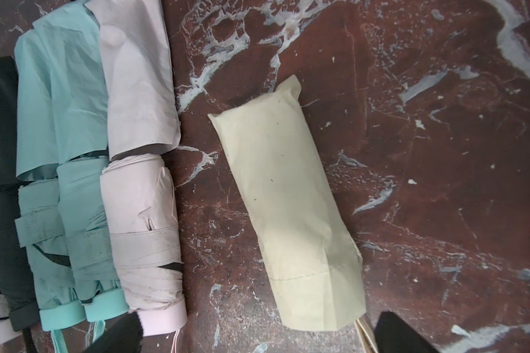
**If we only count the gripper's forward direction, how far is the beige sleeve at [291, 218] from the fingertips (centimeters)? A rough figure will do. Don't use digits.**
eight centimetres

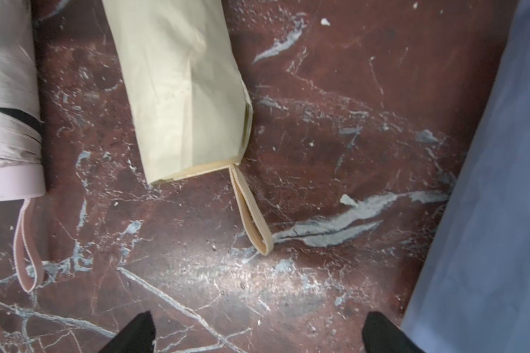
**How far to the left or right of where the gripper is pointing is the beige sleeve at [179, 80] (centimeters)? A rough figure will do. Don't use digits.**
four centimetres to the left

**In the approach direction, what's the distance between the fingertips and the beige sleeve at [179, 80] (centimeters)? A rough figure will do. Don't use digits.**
six centimetres

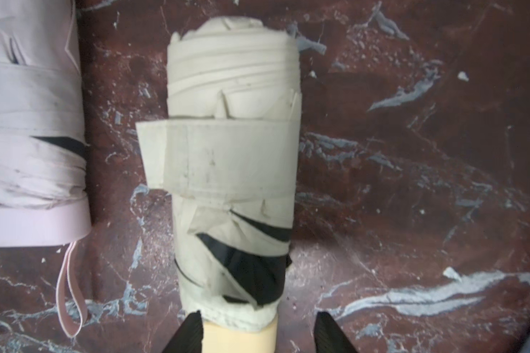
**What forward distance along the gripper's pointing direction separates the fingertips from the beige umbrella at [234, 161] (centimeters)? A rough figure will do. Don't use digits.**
three centimetres

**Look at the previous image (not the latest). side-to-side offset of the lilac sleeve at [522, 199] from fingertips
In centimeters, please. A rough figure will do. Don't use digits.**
eleven centimetres to the right

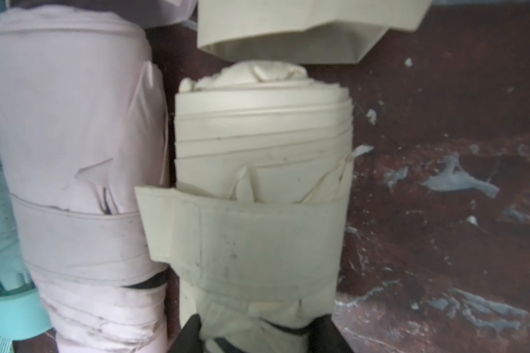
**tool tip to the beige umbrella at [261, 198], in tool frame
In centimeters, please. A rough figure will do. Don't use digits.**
zero centimetres to the right, five centimetres up and zero centimetres back

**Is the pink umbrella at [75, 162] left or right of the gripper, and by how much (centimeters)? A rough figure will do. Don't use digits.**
seven centimetres to the left

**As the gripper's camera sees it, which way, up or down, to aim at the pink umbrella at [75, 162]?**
up

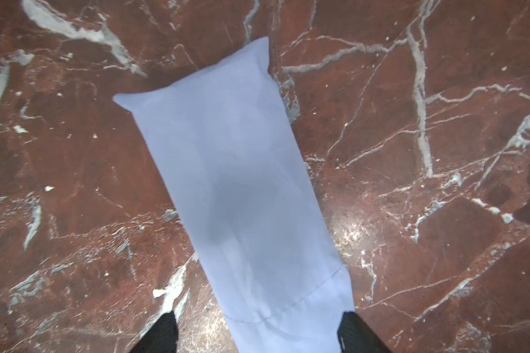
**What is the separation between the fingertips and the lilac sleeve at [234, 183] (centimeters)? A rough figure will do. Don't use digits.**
six centimetres

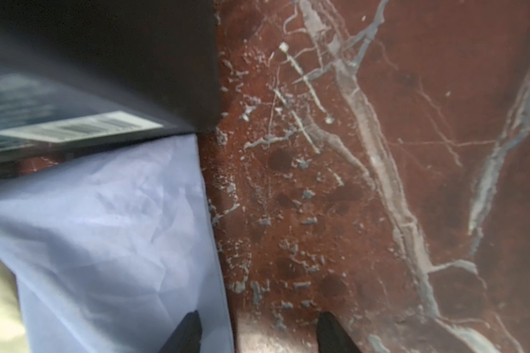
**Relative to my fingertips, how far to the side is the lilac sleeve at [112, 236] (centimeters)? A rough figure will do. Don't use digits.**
five centimetres to the left

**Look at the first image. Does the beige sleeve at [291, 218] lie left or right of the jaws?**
right

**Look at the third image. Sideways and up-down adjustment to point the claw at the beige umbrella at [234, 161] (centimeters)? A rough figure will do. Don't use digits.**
one centimetre to the left and five centimetres up

